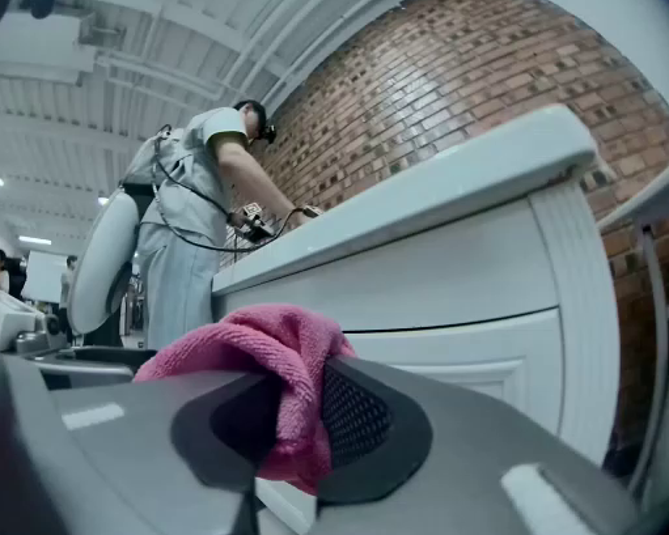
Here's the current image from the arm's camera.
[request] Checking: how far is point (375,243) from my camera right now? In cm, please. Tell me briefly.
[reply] Depth: 21cm.
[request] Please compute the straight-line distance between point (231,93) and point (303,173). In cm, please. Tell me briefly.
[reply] Best guess: 135cm.
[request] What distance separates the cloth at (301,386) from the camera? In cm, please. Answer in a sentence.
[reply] It's about 9cm away.
